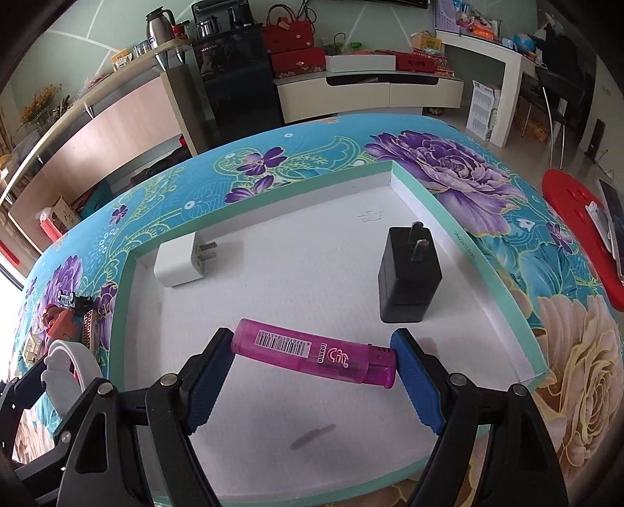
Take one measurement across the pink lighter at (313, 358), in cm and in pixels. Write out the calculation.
Real size ≈ 1.9 cm
Opposite edges: (310, 374), (318, 335)
Size in the image = √((318 - 310)² + (374 - 335)²) = 40 px
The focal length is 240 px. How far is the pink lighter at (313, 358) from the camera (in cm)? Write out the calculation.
Depth = focal length × real size / size in the image = 240 × 1.9 / 40 = 11.4 cm
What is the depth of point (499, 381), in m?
0.112
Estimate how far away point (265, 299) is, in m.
0.176
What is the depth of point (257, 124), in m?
1.044
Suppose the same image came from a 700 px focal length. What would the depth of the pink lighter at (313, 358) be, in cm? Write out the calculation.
Depth = focal length × real size / size in the image = 700 × 1.9 / 40 = 33.2 cm
